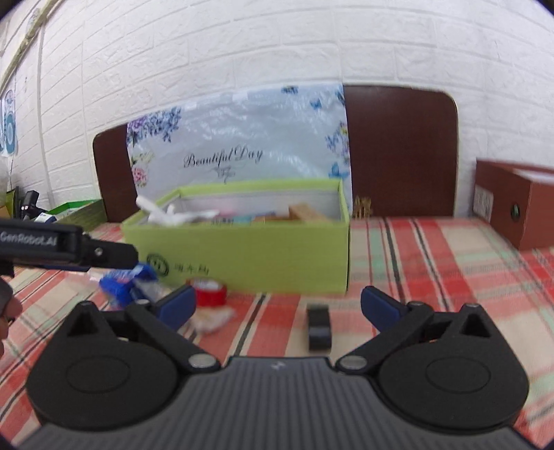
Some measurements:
Depth reading at the blue packet at <121, 284>?
9.1 in

depth check: the red roll at <208, 293> vs the spot at <104, 239>, which is farther
the spot at <104, 239>

How far away does the spot at <447, 201> sit from the point where this was shot?
15.8 in

Can you tell how far the spot at <329, 326> is from the camera?
7.6 in

